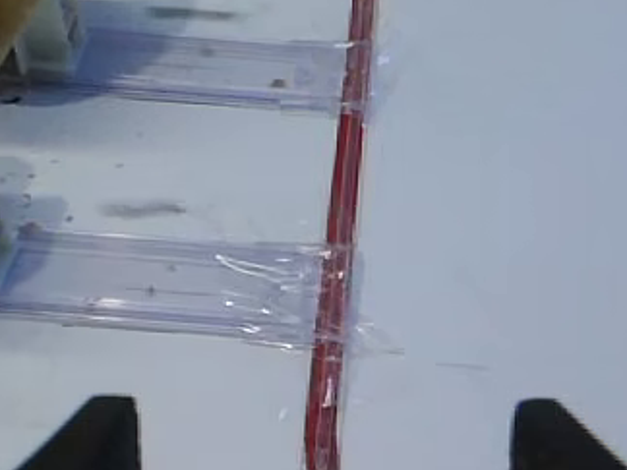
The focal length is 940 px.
Checking: how far is the point at (221, 173) from my camera right now, in centimeters? Leave out the unit. Answer: 37.0
If you stretched a string from the point at (219, 89) straight to the point at (403, 211), how long would it be, in centimeters? Leave out the unit. Answer: 9.7
How far off is the point at (14, 244) from the point at (221, 173), in centimeters? Leave out the unit. Answer: 8.1
Depth reading at the point at (368, 250), in centimeters? Leave out the unit. Answer: 34.9
Going by depth from the camera, is the point at (14, 244) the nearer one relative to the point at (362, 2)? Reply YES or NO. Answer: YES
